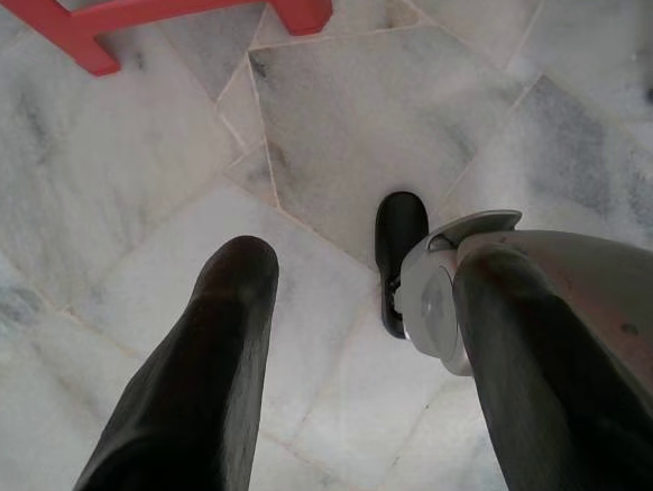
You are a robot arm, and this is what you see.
Between point (36, 66) and point (266, 260), the nearer to the camera turns out to be point (266, 260).
Point (20, 161) sits 65.1 cm from the camera.
The estimated depth of point (349, 239) from the camera is 63.4 cm.
Depth comparison of point (90, 354) and point (539, 7): the farther is point (90, 354).
Point (330, 138) has a depth from the camera of 62.0 cm.
Between point (539, 7) and point (330, 138), the distance is 31.8 cm.
